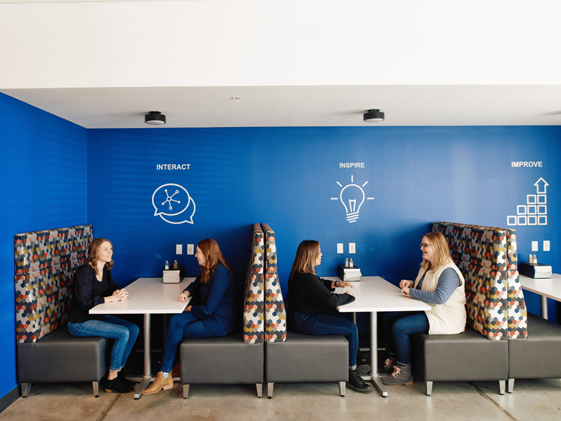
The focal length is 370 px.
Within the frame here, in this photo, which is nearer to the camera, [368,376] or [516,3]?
[516,3]

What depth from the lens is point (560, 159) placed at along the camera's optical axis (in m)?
3.75

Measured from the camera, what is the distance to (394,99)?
282 centimetres

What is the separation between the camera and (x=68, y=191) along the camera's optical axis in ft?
11.2

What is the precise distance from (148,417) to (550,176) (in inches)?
169

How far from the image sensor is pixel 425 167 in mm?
3774

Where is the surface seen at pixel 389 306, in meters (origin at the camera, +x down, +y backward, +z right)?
(0.70, -2.66, 0.80)

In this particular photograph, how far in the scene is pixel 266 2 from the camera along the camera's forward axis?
2489mm

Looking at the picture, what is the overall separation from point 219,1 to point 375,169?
84.2 inches

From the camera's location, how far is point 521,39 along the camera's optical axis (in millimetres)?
2475

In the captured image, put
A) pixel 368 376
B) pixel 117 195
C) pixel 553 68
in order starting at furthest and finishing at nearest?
1. pixel 117 195
2. pixel 368 376
3. pixel 553 68

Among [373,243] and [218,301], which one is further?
[373,243]

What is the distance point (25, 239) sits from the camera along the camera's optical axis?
2.68m

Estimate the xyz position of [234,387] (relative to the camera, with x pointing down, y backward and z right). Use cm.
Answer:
(141, -292, -37)

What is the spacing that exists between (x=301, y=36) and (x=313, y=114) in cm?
84

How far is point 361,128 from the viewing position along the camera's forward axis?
376 centimetres

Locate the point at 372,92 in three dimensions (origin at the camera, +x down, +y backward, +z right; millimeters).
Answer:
(-854, -2643, 669)

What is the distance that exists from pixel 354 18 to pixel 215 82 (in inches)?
41.2

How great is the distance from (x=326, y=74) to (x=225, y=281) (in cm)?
165

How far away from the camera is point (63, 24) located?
252 centimetres

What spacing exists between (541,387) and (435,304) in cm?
110

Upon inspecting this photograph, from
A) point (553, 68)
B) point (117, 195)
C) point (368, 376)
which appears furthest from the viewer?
point (117, 195)

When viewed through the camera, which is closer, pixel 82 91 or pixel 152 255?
pixel 82 91
